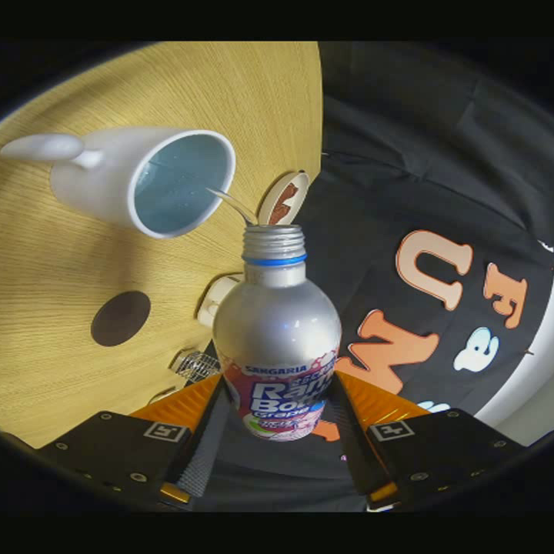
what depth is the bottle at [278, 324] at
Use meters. Somewhere near 0.101 meters.
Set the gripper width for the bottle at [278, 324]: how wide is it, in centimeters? That'd be about 6.1 centimeters.
